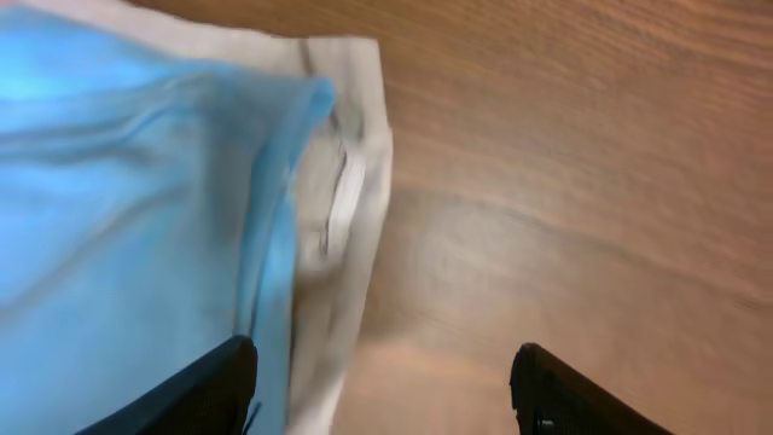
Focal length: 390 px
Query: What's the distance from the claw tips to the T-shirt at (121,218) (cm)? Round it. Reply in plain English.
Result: The Euclidean distance from the gripper fingertips to the T-shirt at (121,218) is 10cm.
